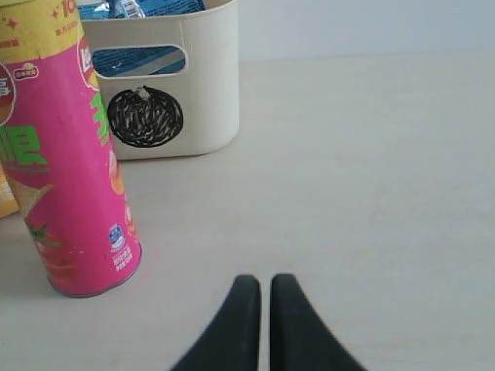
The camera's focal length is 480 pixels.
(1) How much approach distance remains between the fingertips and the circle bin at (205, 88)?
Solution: ~0.328 m
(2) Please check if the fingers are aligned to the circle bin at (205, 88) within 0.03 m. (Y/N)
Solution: N
